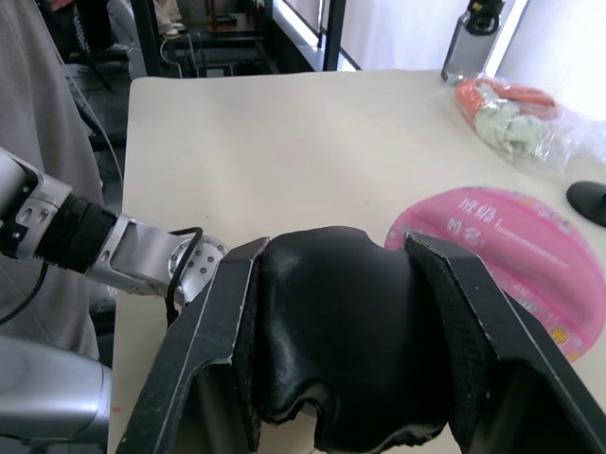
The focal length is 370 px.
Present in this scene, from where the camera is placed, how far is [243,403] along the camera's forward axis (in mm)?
61

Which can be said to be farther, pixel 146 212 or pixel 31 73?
pixel 31 73

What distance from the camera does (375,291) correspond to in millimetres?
74

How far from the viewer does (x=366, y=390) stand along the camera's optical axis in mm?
65

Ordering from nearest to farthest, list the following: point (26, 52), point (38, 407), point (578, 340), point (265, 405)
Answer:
1. point (265, 405)
2. point (578, 340)
3. point (38, 407)
4. point (26, 52)

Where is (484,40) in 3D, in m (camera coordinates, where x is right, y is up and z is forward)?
(0.377, 0.377, 0.761)

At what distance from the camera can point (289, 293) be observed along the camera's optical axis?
7.5 cm

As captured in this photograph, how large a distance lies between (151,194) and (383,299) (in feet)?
1.666

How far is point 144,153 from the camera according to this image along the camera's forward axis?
1.936 feet

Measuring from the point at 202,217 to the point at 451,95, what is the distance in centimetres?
61.4

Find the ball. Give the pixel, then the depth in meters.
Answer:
(512, 255), 0.283 meters

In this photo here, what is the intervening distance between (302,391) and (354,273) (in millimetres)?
25

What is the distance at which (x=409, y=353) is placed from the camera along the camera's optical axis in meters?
0.069

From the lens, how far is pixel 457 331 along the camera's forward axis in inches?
2.60

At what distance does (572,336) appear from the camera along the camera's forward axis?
27.1cm

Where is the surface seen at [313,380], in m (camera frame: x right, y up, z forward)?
(0.002, -0.028, 0.065)

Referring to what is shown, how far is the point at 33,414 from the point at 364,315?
1.704 feet

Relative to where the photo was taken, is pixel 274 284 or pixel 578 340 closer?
pixel 274 284
